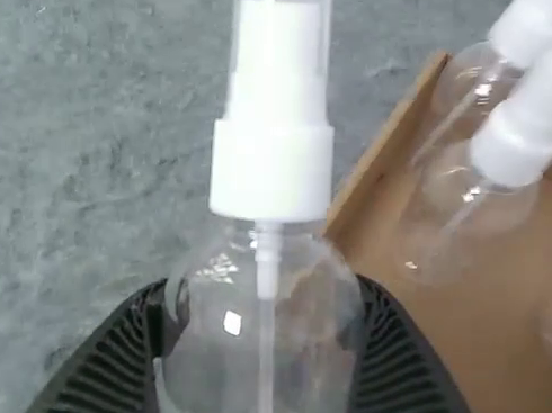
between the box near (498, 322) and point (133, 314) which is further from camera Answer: The box near (498, 322) is the farther one.
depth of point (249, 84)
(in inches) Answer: It's 4.4 in away.
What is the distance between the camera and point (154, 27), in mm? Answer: I'd say 368 mm.
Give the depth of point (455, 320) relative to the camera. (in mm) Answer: It's 286 mm away.
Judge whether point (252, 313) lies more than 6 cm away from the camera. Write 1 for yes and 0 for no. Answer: 1
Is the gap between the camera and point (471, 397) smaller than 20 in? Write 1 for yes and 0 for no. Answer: 1
